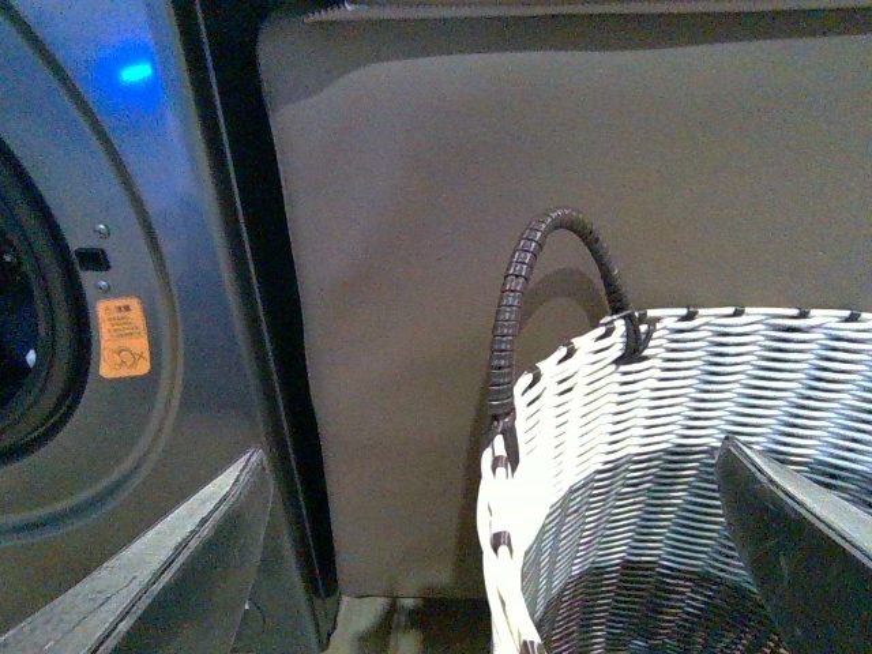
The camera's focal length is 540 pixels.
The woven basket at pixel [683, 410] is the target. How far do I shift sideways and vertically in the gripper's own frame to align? right: 142 mm and down: 137 mm
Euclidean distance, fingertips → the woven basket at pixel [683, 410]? 272 mm
